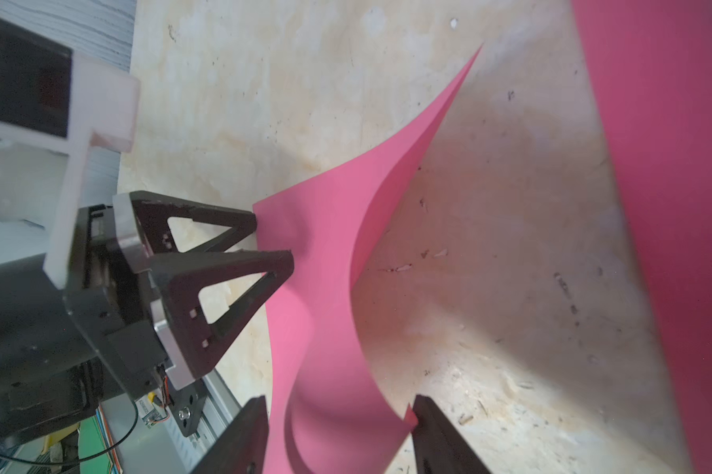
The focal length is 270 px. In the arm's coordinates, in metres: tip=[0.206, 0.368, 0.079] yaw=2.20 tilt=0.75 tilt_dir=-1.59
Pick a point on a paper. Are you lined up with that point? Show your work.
Paper: at (653, 43)
Spot straight below the gripper: (412, 345)
Offset right in the picture ≈ 0.083 m
Offset up in the picture ≈ 0.116 m
Picture right, in the arm's axes = (cos(yaw), sin(yaw)) = (cos(2.20), sin(2.20)) = (-0.589, 0.808)
Picture up, in the arm's axes = (-sin(yaw), cos(yaw)) = (-0.808, -0.589)
Move = offset right × picture right + offset up × picture up = 0.083 × (-0.589, 0.808) + 0.116 × (-0.808, -0.589) = (-0.143, -0.001) m
Goal = tip + move = (0.206, 0.368) + (-0.143, -0.001) = (0.063, 0.367) m
Distance to move = √((-0.143)² + (-0.001)²) = 0.143 m
Lined up (within 0.02 m)? 0.143 ≥ 0.02, so no
